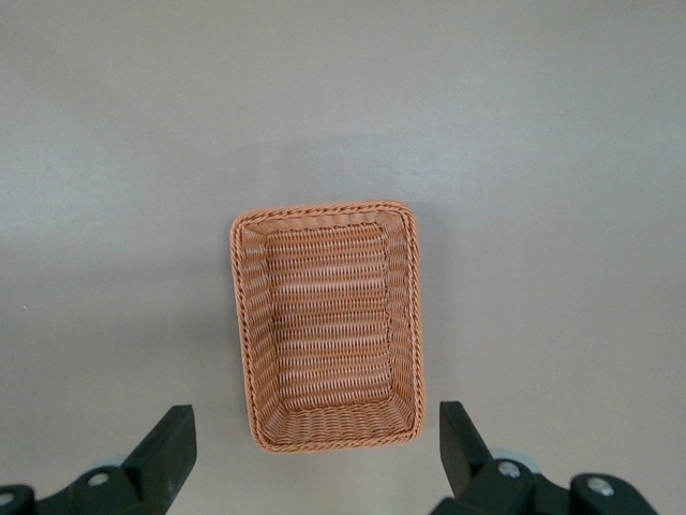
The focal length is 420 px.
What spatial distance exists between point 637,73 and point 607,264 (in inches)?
10.64

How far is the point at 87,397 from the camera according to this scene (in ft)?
2.071

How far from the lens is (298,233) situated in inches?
23.50

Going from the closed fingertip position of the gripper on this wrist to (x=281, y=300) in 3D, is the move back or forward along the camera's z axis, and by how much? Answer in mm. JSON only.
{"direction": "forward", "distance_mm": 445}

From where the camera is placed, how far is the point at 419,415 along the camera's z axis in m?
0.578

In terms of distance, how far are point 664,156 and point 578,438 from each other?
443 millimetres

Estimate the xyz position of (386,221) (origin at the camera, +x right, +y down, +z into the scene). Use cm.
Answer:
(5.6, -5.2, 57.5)

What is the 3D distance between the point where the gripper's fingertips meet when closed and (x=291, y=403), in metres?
0.500

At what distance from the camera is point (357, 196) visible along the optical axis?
59.5 cm

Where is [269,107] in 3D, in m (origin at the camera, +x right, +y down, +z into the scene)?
(-0.106, -0.211, 0.577)

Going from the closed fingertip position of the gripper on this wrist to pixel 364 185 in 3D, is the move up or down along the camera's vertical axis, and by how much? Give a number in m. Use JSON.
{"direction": "up", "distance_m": 0.165}

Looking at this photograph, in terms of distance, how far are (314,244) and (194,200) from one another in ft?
0.601

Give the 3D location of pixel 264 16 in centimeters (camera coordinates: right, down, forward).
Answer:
(-11.1, -33.0, 56.0)

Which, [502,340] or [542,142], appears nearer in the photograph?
[542,142]

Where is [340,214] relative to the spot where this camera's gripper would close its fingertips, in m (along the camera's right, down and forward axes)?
(0.004, -0.119, 0.385)

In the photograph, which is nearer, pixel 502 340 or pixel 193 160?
pixel 193 160

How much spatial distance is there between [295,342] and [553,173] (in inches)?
17.66

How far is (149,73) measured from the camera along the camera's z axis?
1.867ft

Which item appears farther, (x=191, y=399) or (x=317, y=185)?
(x=191, y=399)

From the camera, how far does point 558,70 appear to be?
0.572 metres

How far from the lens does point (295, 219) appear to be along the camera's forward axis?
1.874ft

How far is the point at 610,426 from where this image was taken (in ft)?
2.116

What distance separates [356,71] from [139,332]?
0.493 m

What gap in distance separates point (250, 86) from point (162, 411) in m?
0.501

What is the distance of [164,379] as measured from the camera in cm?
62.9
